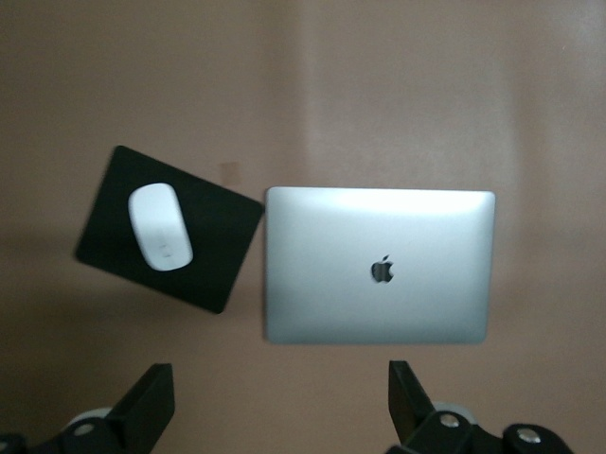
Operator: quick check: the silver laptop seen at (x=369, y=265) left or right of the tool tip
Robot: right
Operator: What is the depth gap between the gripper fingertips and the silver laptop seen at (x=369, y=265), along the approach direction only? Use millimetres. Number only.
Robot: 325
